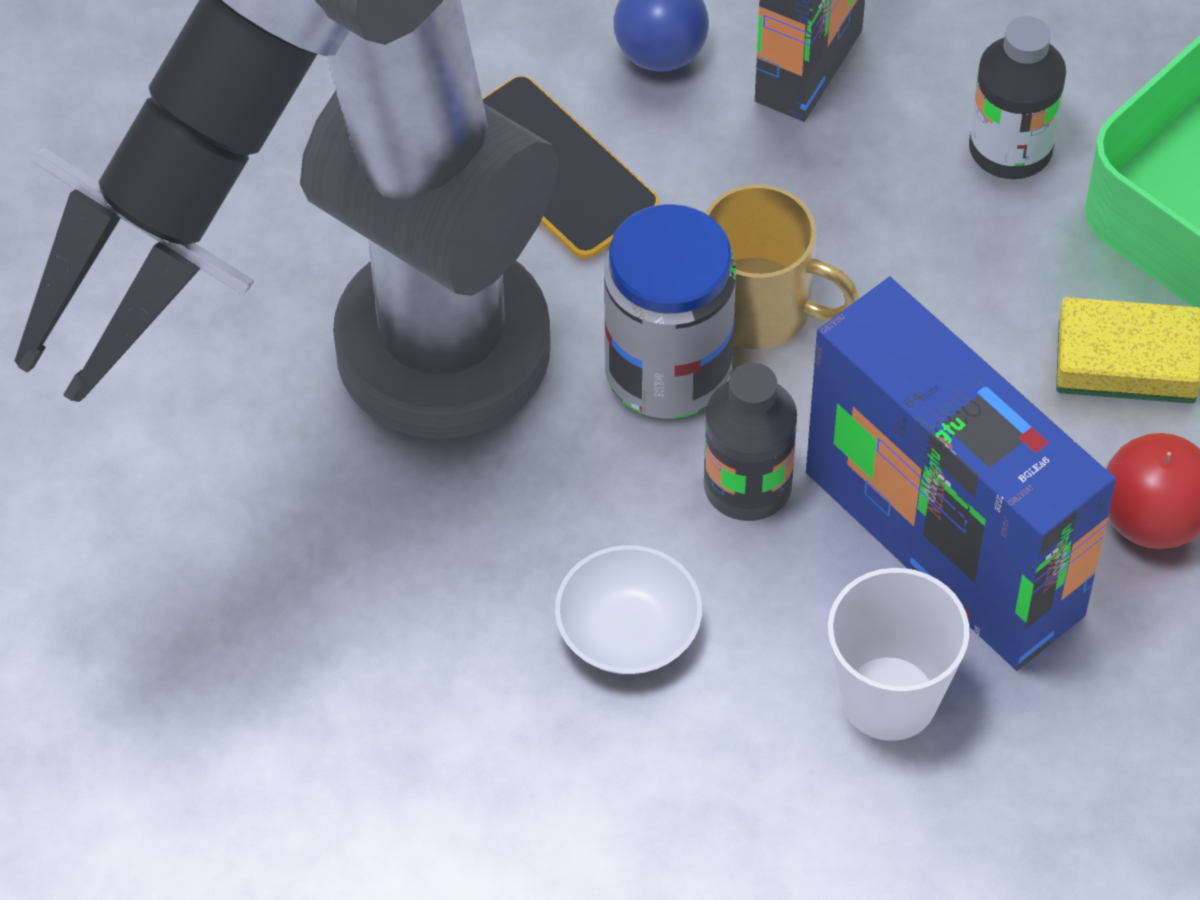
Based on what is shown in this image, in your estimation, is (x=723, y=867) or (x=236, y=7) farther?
(x=723, y=867)

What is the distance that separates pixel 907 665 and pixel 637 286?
0.292 meters

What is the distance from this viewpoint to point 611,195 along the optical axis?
2397 millimetres

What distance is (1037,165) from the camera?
94.74 inches

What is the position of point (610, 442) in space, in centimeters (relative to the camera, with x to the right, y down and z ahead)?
(0.7, -0.5, 230.0)

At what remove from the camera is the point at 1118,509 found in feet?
7.276

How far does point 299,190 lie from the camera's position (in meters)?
2.412

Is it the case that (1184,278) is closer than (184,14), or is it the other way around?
(1184,278)

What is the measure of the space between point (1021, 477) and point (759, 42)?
17.60 inches

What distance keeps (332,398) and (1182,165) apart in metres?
0.607

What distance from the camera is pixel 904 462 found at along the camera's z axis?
2.157 m

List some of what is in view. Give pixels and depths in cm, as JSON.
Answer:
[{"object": "jar", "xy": [668, 310], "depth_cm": 220.3}, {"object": "bottle", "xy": [1017, 101], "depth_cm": 234.1}]

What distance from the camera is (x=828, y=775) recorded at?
2168 millimetres

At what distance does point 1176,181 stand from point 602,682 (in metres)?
0.552

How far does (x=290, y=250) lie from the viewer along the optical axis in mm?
2385

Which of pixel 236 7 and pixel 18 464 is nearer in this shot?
pixel 236 7

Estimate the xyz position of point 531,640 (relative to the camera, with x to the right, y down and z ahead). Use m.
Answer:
(-0.043, 0.120, 2.221)

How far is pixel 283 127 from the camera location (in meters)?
2.441
